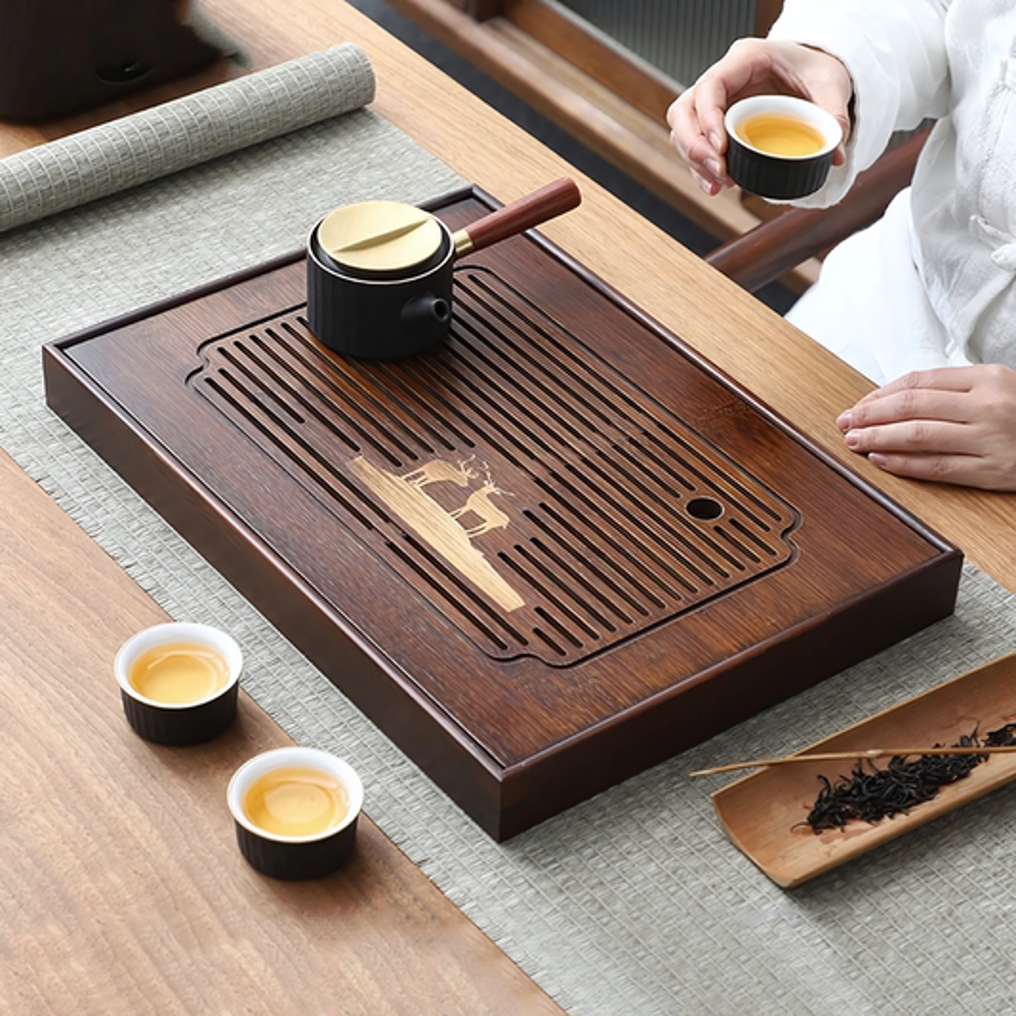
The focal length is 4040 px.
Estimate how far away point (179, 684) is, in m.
2.195
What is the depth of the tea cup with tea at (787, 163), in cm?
243.0
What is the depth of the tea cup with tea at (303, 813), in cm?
213.9
